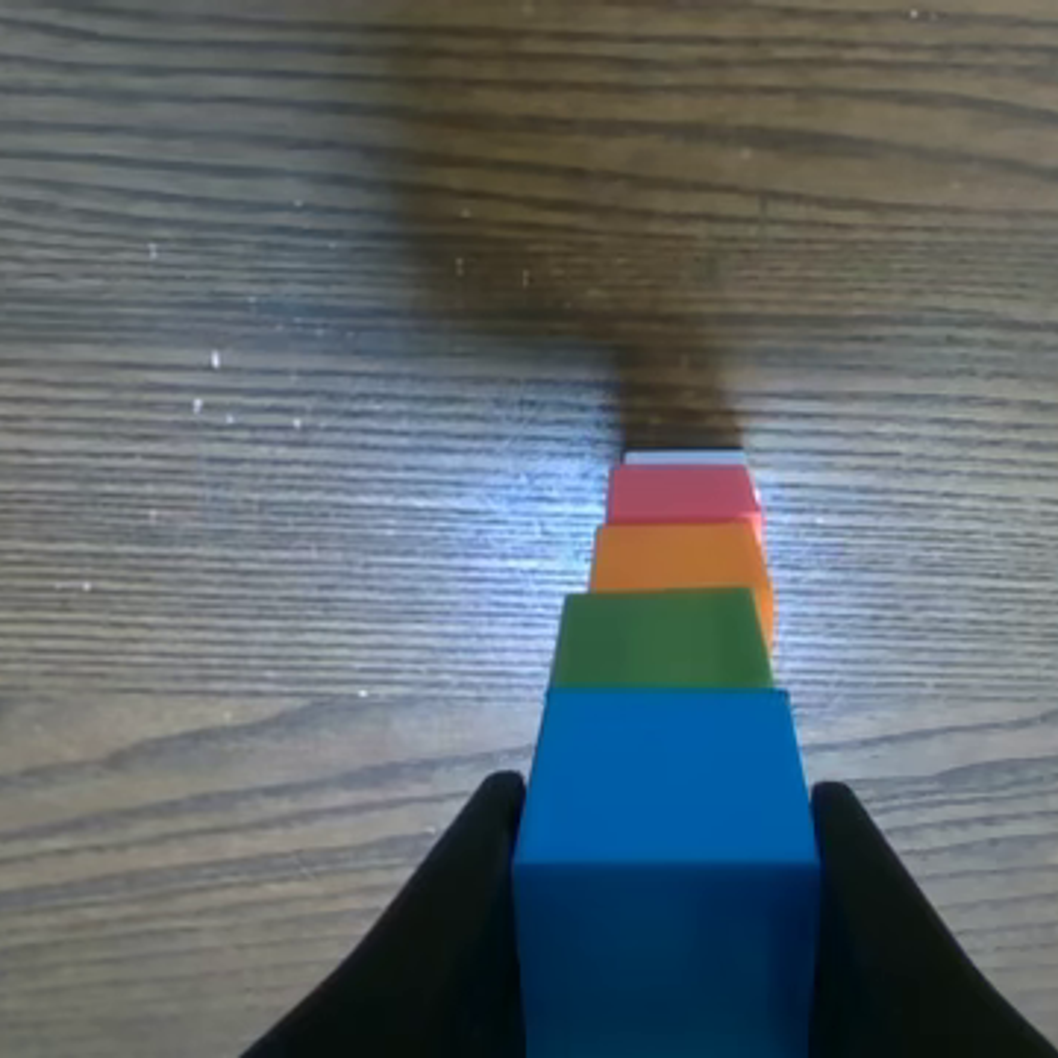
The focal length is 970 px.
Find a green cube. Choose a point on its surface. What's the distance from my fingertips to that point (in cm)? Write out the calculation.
Where the fingertips would meet: at (665, 834), depth ≈ 9.9 cm
Green cube: at (677, 642), depth ≈ 10.5 cm
Forward = object depth - fingertip depth = 10.5 - 9.9 = 0.6 cm
Right of the fingertips ≈ 0.1 cm
Down from the fingertips ≈ -1.9 cm
Straight-line distance = sqrt(forward^2 + right^2 + down^2) = sqrt(0.6^2 + 0.1^2 + (-1.9)^2) = 2.0 cm
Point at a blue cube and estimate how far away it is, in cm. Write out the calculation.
Position in the image: (662, 868)
Edge pixels: (512, 874), (818, 874)
Apparent span = 818 - 512 = 306 px
Actual span ≈ 2.4 cm
Distance = focal length * actual span / apparent span = 970 * 2.4 / 306 = 7.6 cm
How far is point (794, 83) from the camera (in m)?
0.181
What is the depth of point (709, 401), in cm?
20.2
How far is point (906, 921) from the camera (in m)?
0.070
